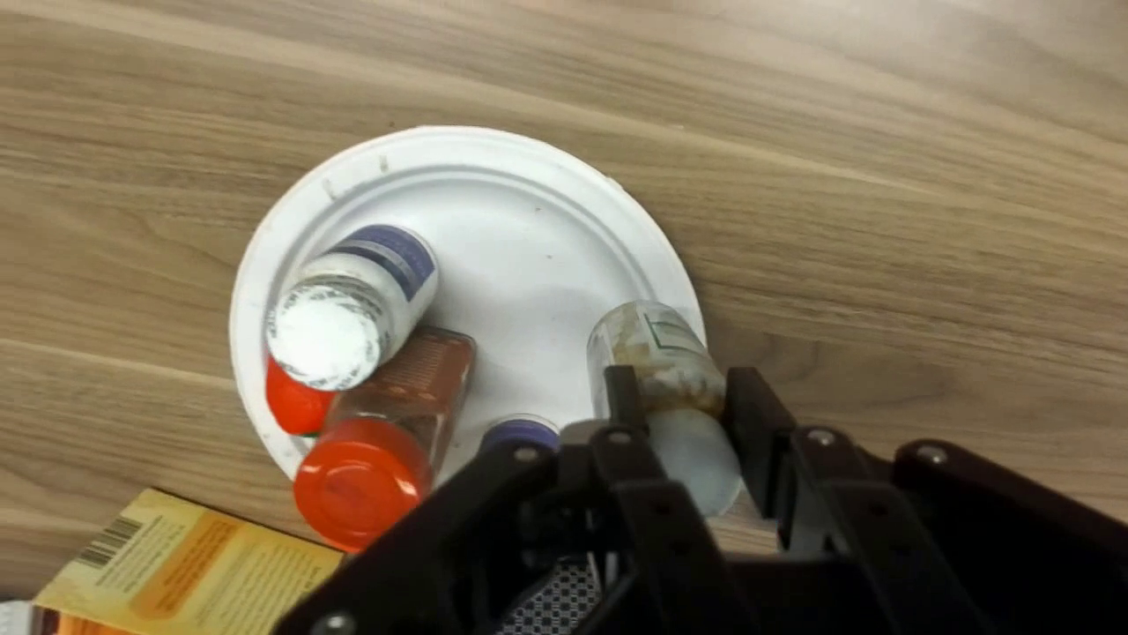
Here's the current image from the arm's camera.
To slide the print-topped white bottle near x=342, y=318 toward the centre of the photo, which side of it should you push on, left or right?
left
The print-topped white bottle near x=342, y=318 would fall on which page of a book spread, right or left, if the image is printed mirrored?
right
